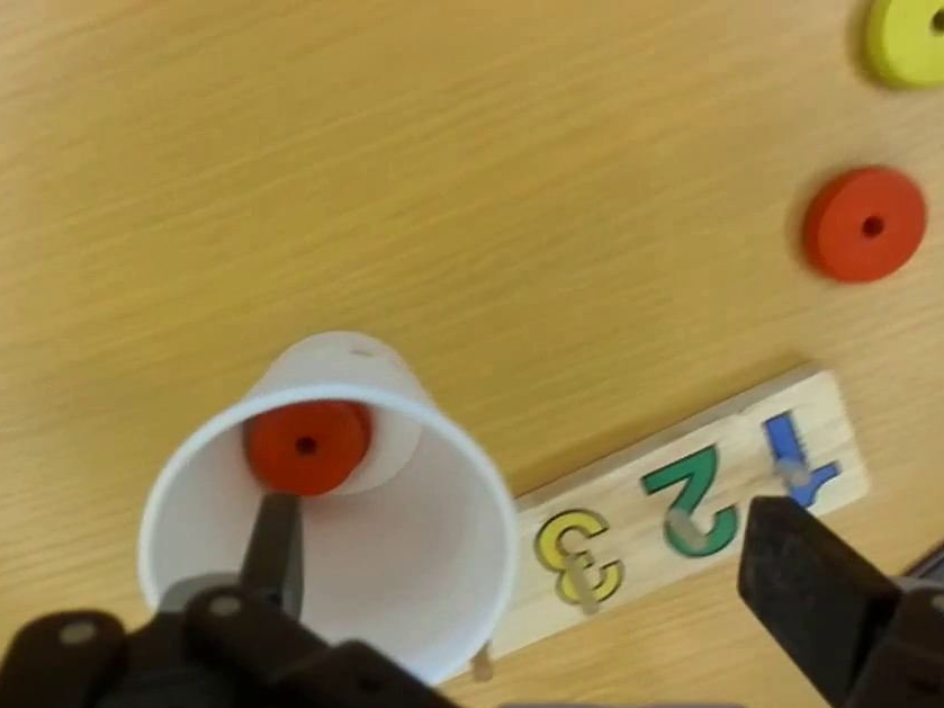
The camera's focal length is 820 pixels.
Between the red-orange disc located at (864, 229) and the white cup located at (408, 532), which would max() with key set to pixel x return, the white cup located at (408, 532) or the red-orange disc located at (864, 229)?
The red-orange disc.
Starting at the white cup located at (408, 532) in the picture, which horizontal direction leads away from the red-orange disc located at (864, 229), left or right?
Left.
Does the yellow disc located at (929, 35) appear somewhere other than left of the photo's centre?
Yes.
